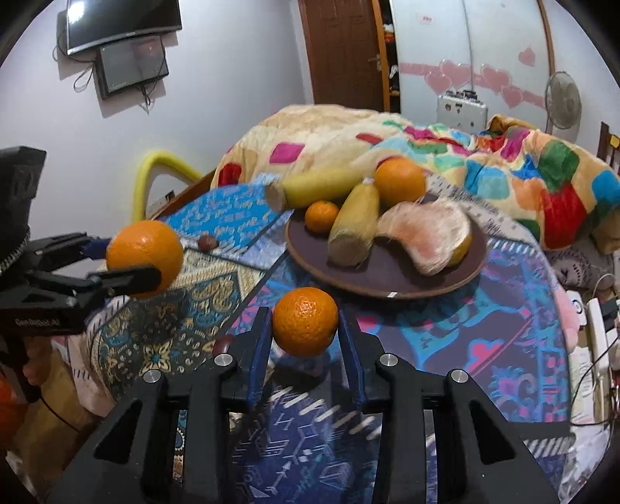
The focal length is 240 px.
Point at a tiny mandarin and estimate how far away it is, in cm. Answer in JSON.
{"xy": [306, 312], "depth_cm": 10.9}
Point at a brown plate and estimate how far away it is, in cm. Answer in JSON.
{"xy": [388, 273], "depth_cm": 18.2}
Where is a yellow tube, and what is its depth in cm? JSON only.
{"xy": [166, 158], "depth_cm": 109.7}
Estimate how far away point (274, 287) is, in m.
0.199
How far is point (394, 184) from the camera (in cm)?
23.7
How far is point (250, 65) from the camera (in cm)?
148.2
